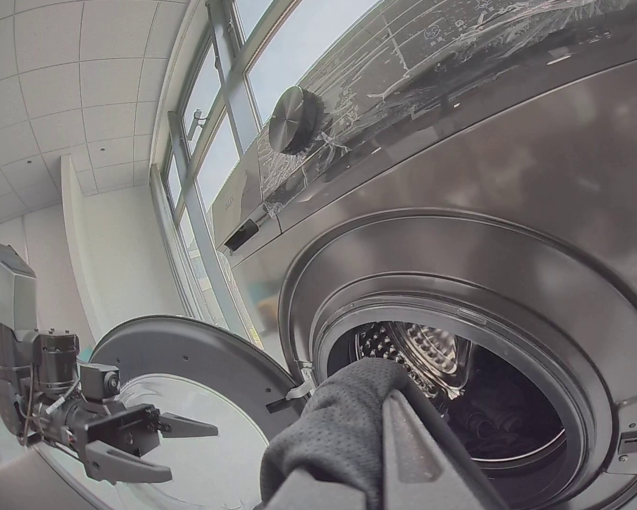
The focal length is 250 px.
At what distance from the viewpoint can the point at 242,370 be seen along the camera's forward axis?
0.321m

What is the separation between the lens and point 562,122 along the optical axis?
7.1 cm

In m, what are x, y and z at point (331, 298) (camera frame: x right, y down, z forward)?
(0.012, 0.044, 0.247)

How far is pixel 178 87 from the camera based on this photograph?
6.862 feet

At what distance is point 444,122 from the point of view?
0.114 m

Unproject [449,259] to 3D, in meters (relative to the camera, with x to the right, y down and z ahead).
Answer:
(0.083, 0.003, 0.142)

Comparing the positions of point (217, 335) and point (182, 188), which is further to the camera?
point (182, 188)

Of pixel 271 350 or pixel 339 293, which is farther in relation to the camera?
pixel 271 350

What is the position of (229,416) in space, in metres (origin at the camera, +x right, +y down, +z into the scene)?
(-0.139, 0.231, 0.317)

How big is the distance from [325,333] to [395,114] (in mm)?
225

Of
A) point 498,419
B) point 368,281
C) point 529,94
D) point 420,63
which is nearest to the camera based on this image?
point 529,94

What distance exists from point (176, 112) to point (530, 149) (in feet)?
10.871

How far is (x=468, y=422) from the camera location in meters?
0.280

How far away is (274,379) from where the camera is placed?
1.072 feet

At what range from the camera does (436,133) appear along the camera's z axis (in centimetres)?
12.0

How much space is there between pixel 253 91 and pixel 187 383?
160.6cm

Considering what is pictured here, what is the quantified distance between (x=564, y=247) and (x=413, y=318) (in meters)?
0.115

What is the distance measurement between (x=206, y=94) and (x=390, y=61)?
2308 mm

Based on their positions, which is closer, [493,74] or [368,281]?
[493,74]

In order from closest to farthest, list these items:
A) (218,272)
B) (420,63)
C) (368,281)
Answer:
(420,63) < (368,281) < (218,272)

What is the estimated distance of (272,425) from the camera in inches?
12.46

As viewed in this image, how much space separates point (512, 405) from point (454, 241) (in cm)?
32.1

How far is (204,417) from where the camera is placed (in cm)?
31.5
